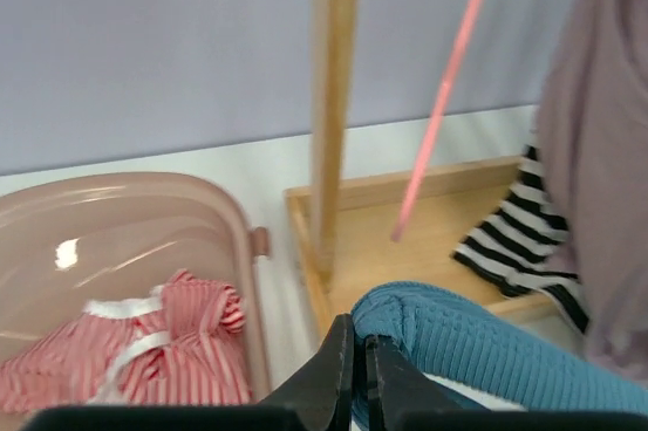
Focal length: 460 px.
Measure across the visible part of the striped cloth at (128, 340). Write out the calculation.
Physical span ≈ 20.7 cm
Edges: (35, 344), (240, 336)
Span in the image = sqrt((240 - 35)^2 + (344 - 336)^2) = 205 px
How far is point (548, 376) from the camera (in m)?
0.158
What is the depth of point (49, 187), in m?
0.497
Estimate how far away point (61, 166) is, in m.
0.646
